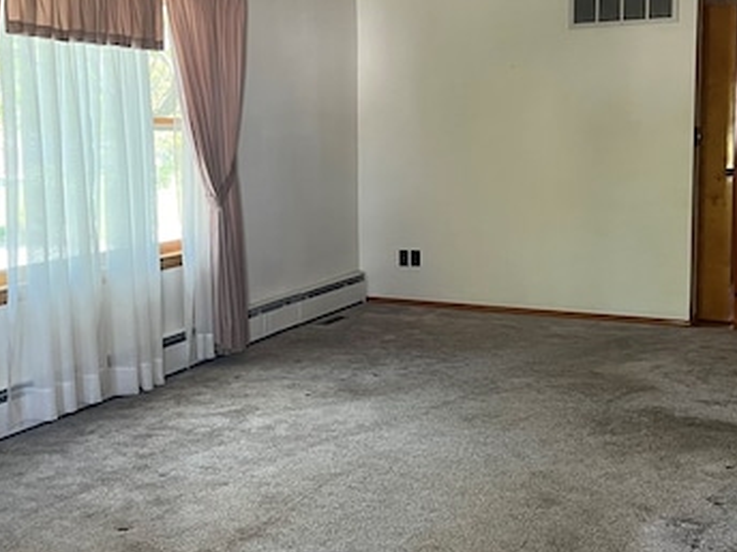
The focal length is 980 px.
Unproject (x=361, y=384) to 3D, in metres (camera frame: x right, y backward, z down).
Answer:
(-0.04, -4.99, 0.54)

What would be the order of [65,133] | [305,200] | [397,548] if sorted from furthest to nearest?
[305,200]
[65,133]
[397,548]

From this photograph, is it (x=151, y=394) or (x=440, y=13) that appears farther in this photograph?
(x=440, y=13)

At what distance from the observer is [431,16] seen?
692cm

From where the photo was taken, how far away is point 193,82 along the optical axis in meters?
5.04

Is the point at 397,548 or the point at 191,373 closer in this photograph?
the point at 397,548

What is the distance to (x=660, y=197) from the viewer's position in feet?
21.4

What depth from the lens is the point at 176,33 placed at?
4.90m

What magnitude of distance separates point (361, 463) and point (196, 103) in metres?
2.22

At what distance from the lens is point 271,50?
236 inches

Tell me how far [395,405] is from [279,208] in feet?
6.64

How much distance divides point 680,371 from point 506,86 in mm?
2470

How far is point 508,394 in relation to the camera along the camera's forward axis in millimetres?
4773

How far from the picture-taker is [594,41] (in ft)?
21.4

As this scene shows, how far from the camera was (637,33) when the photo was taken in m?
6.41

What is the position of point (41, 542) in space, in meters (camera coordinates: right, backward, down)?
(-1.03, -3.10, 0.84)

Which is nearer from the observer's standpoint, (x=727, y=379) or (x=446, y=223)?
(x=727, y=379)

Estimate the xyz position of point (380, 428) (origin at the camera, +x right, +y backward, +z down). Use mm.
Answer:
(47, -4232, 647)

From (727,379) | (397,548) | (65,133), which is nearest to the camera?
(397,548)

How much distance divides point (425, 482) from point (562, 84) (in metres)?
3.81

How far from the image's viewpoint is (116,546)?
3.07m

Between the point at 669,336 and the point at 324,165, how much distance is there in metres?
2.50

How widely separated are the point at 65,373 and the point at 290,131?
8.27ft
